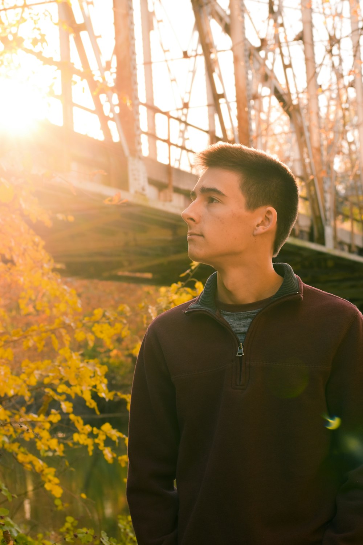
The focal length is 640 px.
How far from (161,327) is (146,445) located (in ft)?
1.46

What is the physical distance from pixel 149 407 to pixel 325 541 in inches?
30.6

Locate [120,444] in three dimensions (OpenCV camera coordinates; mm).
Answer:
(-1846, 5219, 19500)

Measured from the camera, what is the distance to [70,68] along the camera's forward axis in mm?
4504

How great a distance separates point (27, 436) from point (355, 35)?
12.8m

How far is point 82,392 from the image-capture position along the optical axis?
5613mm

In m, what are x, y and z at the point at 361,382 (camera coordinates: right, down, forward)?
(0.60, 0.36, 2.13)

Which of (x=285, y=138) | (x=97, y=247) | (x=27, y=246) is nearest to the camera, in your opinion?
(x=27, y=246)

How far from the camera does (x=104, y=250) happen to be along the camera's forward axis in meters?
11.8

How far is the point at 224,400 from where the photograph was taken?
7.10 feet

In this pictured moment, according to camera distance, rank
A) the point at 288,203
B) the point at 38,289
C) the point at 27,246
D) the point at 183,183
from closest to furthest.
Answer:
the point at 288,203
the point at 27,246
the point at 38,289
the point at 183,183

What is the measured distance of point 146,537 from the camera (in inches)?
89.7

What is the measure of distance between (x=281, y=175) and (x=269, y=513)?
4.12 feet

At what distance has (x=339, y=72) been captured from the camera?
11.4 m

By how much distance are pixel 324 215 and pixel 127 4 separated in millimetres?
6281

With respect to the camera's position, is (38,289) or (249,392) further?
(38,289)

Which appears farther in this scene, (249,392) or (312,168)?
(312,168)

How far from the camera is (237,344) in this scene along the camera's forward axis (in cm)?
224

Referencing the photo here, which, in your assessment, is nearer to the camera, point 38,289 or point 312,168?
point 38,289

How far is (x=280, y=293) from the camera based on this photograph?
232cm

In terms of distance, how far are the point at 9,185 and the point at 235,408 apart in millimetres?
2883

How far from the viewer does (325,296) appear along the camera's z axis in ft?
7.63

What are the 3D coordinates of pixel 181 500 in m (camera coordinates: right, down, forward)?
(0.00, 0.80, 2.26)
